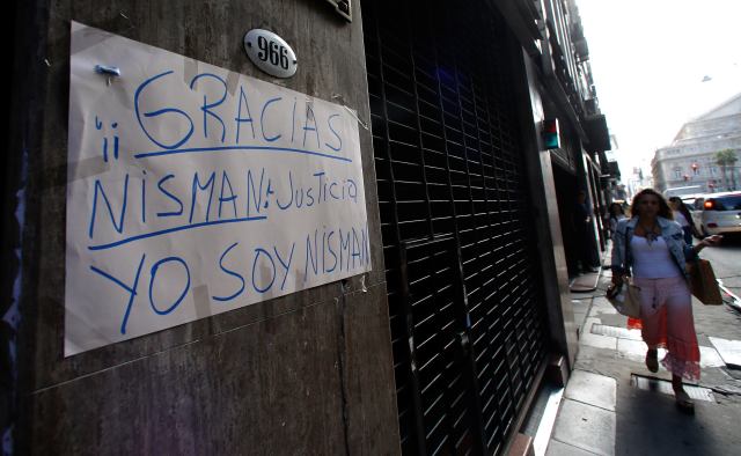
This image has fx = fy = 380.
Q: How much length does the walking woman at (661, 286) have (feet)? Answer in JSON.
A: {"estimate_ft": 5.0}
Q: distance the shopping bag at (704, 282) and the walking woman at (661, 286)
Report lengths in feet. Answer in JSON.
A: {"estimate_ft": 0.8}
